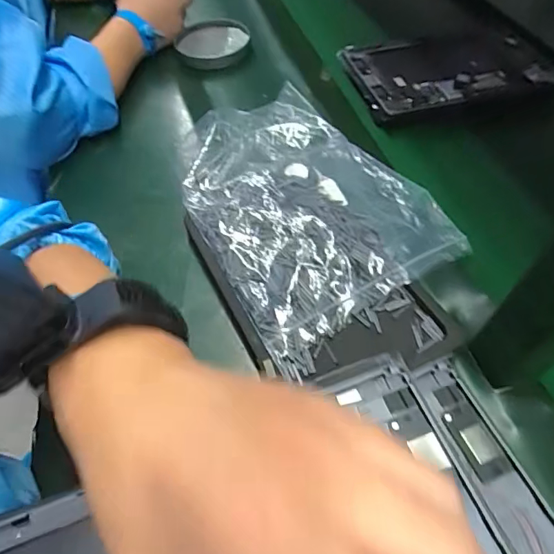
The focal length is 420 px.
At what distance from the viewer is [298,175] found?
1.494 ft

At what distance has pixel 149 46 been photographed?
0.619 m

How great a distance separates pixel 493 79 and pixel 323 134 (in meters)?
0.252

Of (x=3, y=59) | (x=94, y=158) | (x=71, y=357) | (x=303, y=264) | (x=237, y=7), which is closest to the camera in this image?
(x=71, y=357)

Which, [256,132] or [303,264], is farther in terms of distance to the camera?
[256,132]

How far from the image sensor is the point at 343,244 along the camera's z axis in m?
0.384

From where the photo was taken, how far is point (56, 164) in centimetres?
51.0

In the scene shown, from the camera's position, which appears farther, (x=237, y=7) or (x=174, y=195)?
(x=237, y=7)

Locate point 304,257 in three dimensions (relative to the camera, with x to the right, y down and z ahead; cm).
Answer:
(2.5, -1.7, 37.6)

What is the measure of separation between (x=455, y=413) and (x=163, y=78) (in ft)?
2.064

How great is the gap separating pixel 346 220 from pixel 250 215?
92mm

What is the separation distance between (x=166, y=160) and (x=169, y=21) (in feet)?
0.890

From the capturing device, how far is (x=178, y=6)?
2.015ft

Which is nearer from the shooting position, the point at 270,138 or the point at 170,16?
the point at 270,138

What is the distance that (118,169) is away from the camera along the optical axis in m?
0.523

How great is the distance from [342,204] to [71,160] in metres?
0.344

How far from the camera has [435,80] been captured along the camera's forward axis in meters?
0.562

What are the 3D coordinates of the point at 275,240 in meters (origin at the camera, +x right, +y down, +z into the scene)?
(-0.001, -0.034, 0.392)

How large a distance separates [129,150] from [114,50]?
23.0 centimetres

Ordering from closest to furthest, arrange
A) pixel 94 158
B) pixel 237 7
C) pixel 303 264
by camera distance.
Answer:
pixel 303 264
pixel 94 158
pixel 237 7

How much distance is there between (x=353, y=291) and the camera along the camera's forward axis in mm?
364

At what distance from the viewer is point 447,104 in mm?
529

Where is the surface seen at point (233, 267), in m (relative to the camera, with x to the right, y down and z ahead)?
(-0.040, -0.009, 0.392)
